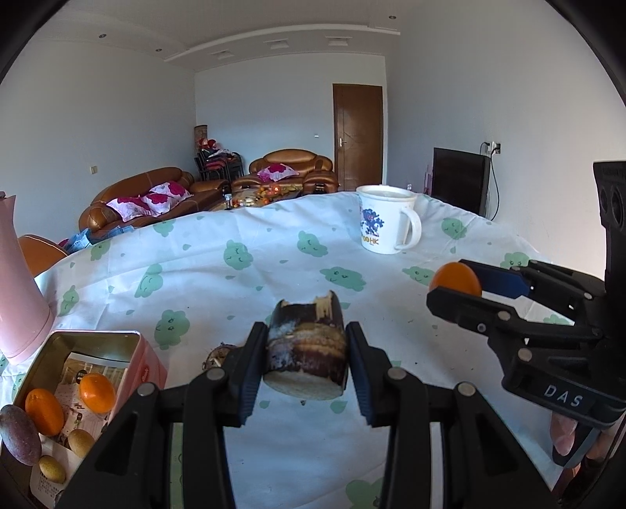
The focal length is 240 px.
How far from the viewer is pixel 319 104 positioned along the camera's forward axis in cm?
346.6

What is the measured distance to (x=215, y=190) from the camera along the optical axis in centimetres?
304.3

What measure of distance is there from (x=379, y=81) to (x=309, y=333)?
4706 millimetres

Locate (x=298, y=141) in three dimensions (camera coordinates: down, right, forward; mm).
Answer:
(-2221, -142, 3799)

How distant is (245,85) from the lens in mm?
3298

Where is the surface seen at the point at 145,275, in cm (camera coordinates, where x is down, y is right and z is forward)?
(1.2, -24.7, 30.7)

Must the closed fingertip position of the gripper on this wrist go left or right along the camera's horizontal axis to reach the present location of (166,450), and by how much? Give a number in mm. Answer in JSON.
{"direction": "left", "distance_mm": 43}

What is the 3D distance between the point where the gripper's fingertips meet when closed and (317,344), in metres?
0.04

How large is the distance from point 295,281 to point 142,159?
3.50 metres

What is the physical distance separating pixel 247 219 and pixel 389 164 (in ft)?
13.49

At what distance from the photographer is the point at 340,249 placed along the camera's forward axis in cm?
39.0

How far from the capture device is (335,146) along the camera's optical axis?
3.82m

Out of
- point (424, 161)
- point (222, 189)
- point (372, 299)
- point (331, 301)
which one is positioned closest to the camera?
point (331, 301)

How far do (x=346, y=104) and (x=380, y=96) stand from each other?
2.201 ft

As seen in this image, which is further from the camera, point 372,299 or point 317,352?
point 372,299

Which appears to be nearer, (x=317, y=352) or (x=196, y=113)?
(x=317, y=352)

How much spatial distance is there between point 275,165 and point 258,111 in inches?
50.76

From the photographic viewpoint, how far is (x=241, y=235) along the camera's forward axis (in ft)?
1.26

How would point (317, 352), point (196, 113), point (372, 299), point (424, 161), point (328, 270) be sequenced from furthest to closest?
1. point (196, 113)
2. point (424, 161)
3. point (328, 270)
4. point (372, 299)
5. point (317, 352)

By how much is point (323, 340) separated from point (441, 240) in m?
0.36

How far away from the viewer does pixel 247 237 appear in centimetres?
38.4

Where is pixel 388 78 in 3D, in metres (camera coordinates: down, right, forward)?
(-3.263, 1.413, 2.984)

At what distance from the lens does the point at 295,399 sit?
16.1cm

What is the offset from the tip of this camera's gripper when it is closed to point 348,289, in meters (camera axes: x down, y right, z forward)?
(-0.009, 0.051, 0.153)

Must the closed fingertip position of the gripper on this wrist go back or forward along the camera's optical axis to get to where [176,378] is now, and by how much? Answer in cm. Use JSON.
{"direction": "forward", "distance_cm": 4.1}

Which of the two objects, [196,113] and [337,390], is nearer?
[337,390]

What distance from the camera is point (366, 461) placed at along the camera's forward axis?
114 millimetres
